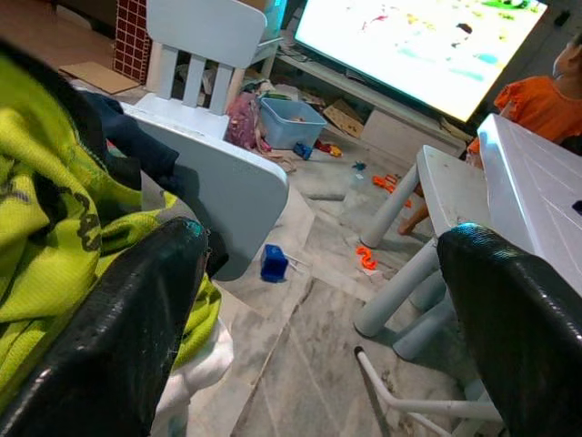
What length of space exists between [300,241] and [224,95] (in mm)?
550

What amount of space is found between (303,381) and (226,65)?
0.94m

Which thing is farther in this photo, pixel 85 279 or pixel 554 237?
pixel 554 237

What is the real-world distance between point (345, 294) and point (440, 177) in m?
0.46

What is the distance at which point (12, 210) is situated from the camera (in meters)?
0.13

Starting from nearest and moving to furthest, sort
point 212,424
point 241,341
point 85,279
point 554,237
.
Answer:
point 85,279 → point 554,237 → point 212,424 → point 241,341

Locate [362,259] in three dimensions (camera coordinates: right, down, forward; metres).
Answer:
(0.253, 0.151, 1.332)

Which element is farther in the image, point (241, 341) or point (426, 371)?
point (426, 371)

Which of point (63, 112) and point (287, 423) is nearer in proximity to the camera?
point (63, 112)

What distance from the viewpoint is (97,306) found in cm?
6.0

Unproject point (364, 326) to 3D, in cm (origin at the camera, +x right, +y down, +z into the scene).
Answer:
(21.0, 32.0, 107.4)

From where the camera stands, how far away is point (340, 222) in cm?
144.7

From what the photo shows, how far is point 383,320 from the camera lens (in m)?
1.05

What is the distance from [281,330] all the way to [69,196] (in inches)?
35.94

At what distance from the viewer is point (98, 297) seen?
0.06 metres

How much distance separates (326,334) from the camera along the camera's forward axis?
1039 millimetres

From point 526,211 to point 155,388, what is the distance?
405mm

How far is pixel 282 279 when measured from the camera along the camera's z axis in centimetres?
112.7

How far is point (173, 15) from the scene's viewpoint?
106.1cm

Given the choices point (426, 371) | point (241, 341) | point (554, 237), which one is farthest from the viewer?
point (426, 371)

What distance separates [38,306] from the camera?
133 mm

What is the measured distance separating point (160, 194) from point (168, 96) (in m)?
1.03

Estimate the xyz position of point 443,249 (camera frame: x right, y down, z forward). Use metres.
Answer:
(0.042, 0.009, 0.103)
